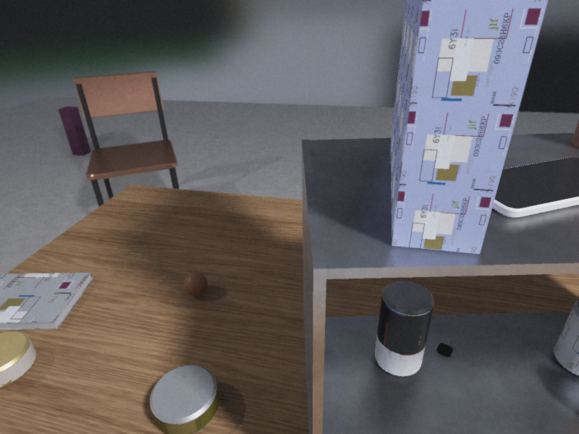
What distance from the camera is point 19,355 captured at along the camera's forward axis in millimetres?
556

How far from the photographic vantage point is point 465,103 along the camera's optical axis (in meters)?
0.22

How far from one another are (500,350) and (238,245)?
52.4 centimetres

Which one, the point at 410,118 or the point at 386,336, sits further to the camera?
the point at 386,336

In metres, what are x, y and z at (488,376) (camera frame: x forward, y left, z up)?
(0.533, -0.276, -0.221)

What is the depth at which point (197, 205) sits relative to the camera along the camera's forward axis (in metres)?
1.02

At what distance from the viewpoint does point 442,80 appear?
8.58 inches

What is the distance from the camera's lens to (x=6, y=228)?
7.765 feet

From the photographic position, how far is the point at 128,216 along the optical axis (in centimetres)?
97.2

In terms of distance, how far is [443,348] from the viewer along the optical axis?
0.57 metres

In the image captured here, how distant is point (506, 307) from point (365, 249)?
1.684 feet

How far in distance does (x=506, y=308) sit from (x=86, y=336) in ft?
2.31

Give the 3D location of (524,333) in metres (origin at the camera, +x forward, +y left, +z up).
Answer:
(0.597, -0.364, -0.181)

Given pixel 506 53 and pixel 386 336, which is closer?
pixel 506 53

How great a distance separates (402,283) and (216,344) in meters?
0.30

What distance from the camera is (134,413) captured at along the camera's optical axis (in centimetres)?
50.9

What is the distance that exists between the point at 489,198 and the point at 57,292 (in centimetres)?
72.9

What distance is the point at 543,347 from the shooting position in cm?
57.3

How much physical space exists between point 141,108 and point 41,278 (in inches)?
65.35

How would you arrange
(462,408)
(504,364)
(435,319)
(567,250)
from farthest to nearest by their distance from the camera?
(435,319)
(504,364)
(462,408)
(567,250)

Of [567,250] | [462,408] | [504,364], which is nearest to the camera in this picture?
[567,250]

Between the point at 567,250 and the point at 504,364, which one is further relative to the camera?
the point at 504,364

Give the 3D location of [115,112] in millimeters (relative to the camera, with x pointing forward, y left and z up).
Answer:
(2145, 969, 582)
